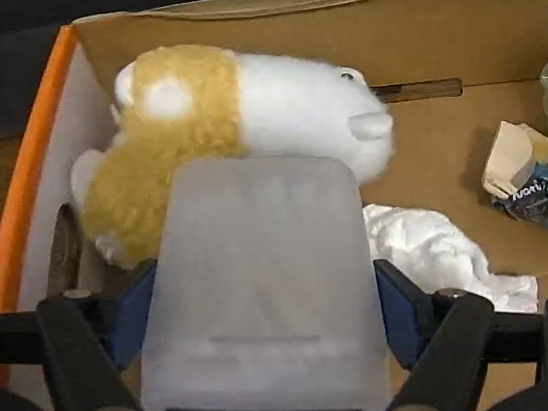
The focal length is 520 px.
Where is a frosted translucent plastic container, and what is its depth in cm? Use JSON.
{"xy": [264, 281], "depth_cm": 12.5}
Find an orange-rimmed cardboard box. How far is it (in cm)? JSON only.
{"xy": [464, 25], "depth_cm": 23.4}
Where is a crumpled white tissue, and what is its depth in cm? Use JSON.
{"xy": [437, 253], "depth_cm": 17.8}
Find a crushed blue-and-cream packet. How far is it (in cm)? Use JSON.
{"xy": [547, 184], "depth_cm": 19.5}
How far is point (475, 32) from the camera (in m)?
0.24
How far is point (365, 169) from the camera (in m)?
0.21
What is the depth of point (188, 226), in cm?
13.9
